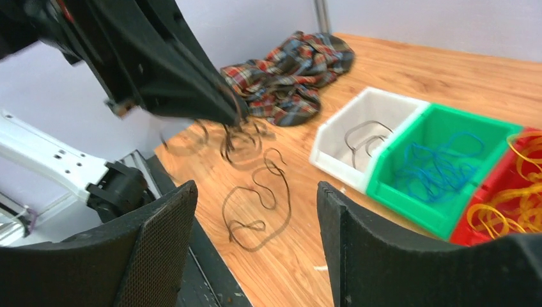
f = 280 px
Question: Someone sees this photo directly on a screen. Which half, right or left, should they look at to find the part of the red plastic bin at 503,179?
A: left
B: right
Answer: B

Question: If this photo were printed as a transparency, would the white plastic bin at 388,108 appear on the right or left when viewed face-down?
A: left
B: right
Answer: A

Question: Pulling the white plastic bin at 388,108 toward the side edge of the photo it's closest to: left or right?
A: right
B: left
Answer: A

